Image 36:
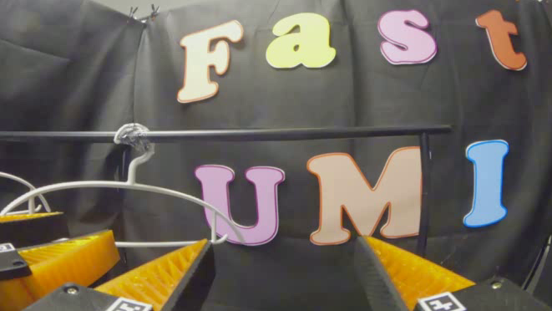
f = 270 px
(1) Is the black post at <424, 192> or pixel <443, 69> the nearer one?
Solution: the black post at <424, 192>
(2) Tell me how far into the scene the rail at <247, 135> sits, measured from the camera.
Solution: 36.5 centimeters
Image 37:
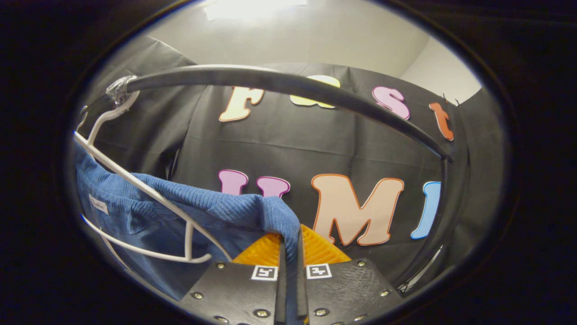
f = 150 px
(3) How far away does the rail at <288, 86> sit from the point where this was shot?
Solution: 7.5 centimeters
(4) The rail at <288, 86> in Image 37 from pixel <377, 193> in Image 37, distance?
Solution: 49.5 centimeters
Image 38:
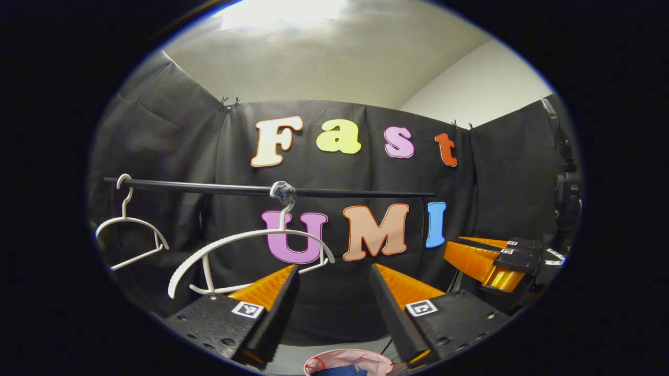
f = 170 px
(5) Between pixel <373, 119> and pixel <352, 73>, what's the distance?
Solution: 120.2 centimeters
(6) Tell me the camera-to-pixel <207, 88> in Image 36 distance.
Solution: 90.8 centimeters
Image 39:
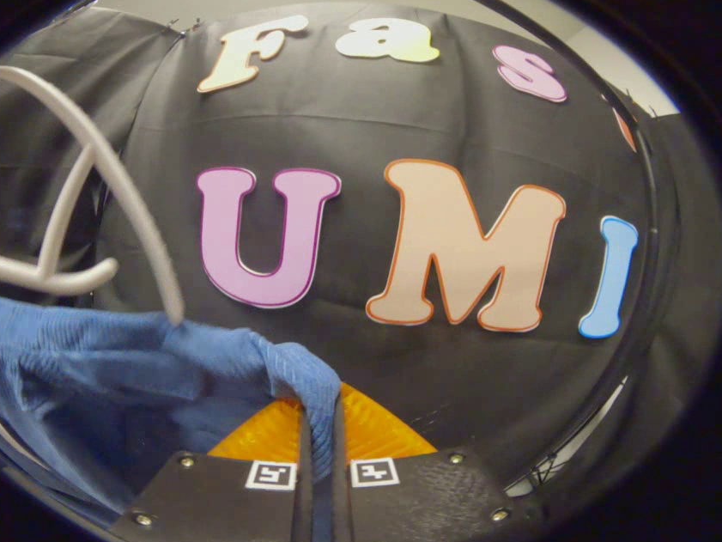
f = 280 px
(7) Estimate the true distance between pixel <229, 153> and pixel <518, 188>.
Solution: 55.7 centimeters
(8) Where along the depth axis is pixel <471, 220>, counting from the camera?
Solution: 42.6 centimeters
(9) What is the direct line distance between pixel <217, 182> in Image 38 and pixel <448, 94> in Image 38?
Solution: 210.5 centimeters
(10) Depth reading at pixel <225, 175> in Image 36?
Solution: 83.7 centimeters
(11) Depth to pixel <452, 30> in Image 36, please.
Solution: 68.3 centimeters
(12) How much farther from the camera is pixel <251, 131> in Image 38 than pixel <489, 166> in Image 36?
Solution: 24.4 centimeters
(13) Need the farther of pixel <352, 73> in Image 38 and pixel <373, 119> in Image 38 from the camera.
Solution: pixel <352, 73> in Image 38
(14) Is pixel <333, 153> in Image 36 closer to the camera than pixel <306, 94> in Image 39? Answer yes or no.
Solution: no
